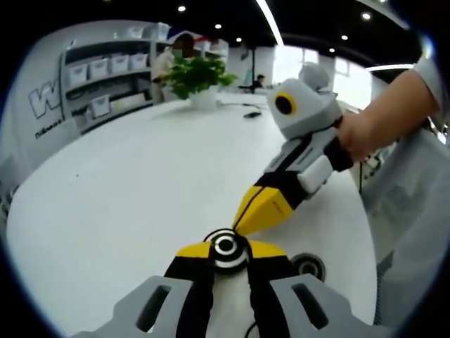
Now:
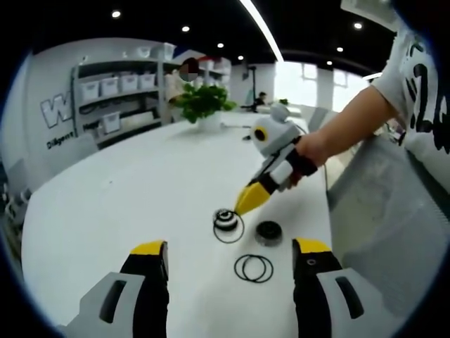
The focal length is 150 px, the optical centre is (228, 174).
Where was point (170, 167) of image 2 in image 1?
[149, 151]
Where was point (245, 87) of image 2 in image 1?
[243, 68]
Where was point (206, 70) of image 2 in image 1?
[202, 51]
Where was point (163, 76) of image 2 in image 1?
[156, 56]
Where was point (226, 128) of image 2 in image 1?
[222, 106]
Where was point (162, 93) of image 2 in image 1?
[154, 73]
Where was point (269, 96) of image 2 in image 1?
[267, 79]
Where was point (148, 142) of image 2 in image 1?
[132, 123]
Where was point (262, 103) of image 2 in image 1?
[260, 86]
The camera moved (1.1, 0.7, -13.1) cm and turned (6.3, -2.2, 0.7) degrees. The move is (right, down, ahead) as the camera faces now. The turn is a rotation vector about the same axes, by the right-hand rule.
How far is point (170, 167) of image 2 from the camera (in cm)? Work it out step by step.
Same point in image 1: (149, 151)
Lens distortion: too large to triangulate
Depth by eye ≈ 45.9 cm
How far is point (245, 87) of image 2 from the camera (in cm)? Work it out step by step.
Same point in image 1: (243, 68)
Lens distortion: too large to triangulate
Depth by eye ≈ 428.1 cm
